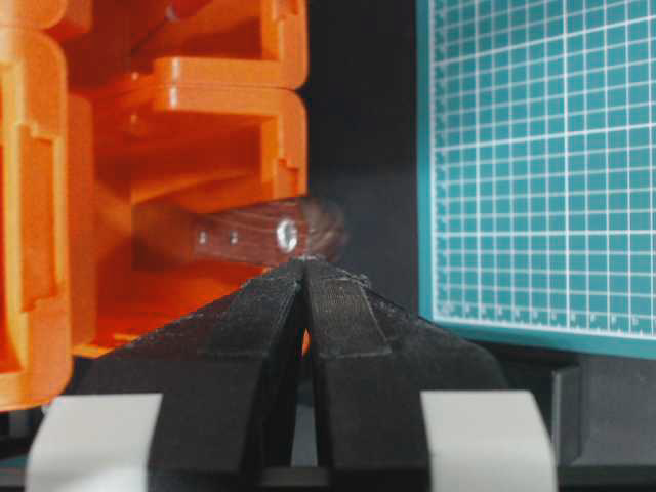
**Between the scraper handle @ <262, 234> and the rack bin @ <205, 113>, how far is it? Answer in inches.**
Roughly 2.1 in.

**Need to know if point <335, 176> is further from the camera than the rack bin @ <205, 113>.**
yep

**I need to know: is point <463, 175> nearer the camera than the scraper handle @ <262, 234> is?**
nope

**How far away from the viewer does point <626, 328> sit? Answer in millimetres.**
It's roughly 312 mm from the lens.

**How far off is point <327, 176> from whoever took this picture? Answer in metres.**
Estimated at 0.449 m.

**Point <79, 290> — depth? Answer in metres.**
Around 0.215 m.

